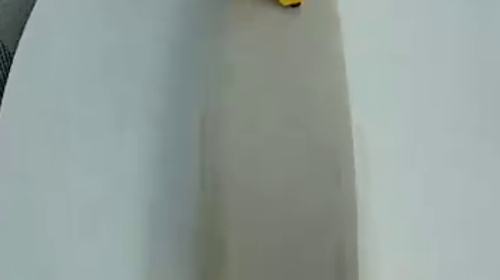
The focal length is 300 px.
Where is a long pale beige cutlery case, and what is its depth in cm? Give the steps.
Location: (281, 162)
Opposite edges: (205, 225), (356, 225)
Apparent size = 356 - 205 = 151 px
Actual size: about 5.4 cm
Depth = focal length * actual size / apparent size = 300 * 5.4 / 151 = 10.7 cm
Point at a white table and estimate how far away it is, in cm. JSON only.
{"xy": [475, 121], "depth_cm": 14.2}
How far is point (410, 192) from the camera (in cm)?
13.5
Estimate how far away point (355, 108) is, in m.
0.141
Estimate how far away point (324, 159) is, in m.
0.108
